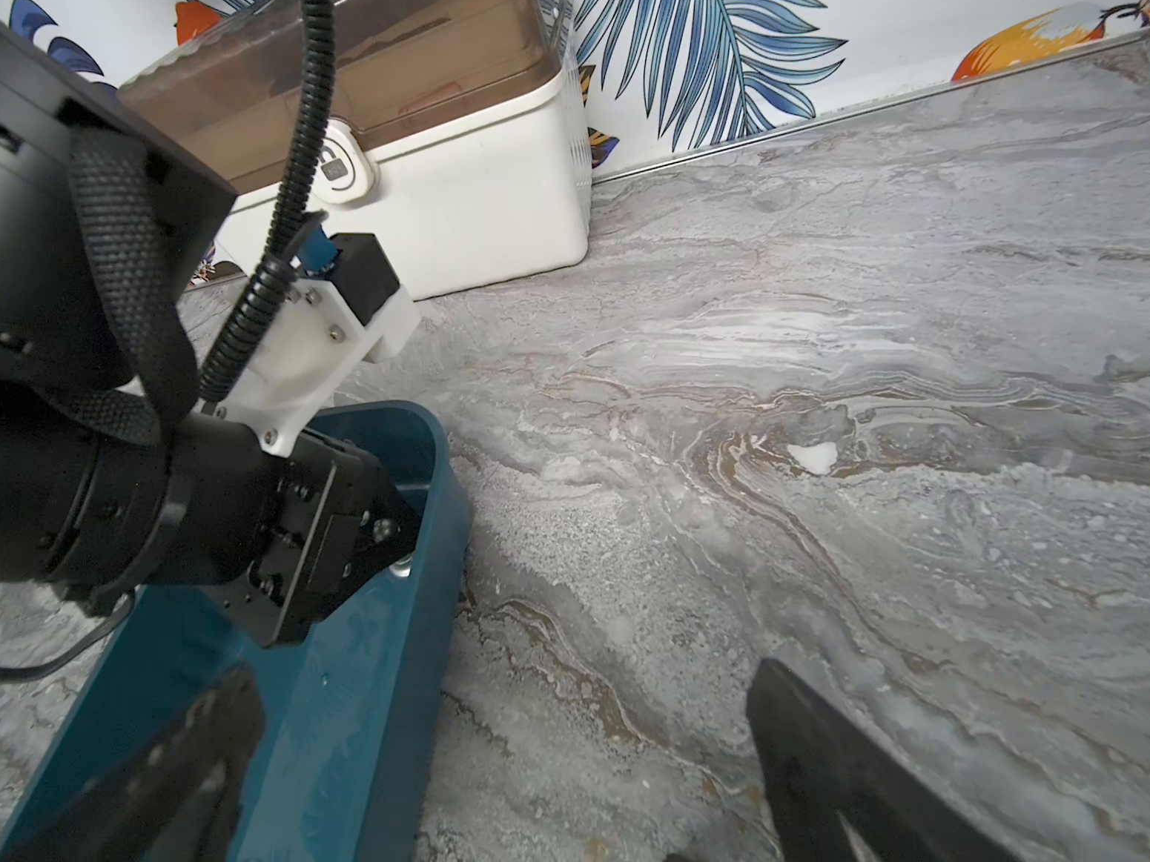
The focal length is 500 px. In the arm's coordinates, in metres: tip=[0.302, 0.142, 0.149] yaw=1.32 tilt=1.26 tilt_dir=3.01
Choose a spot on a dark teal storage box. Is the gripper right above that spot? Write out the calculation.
Dark teal storage box: pixel (336, 780)
Going straight down, the gripper lands at: (631, 812)
Gap right in the image ≈ -0.133 m
Gap up in the image ≈ 0.015 m
Image right, in the arm's axes = (cos(yaw), sin(yaw)) = (cos(1.32), sin(1.32)) = (0.248, 0.969)
Image up, in the arm's axes = (-sin(yaw), cos(yaw)) = (-0.969, 0.248)
Move = gap right × image right + gap up × image up = -0.133 × (0.248, 0.969) + 0.015 × (-0.969, 0.248) = (-0.048, -0.125) m
Target = tip + move = (0.302, 0.142) + (-0.048, -0.125) = (0.254, 0.017) m
Distance to move = √((-0.048)² + (-0.125)²) = 0.134 m
Lined up (within 0.02 m)? 0.134 ≥ 0.02, so no
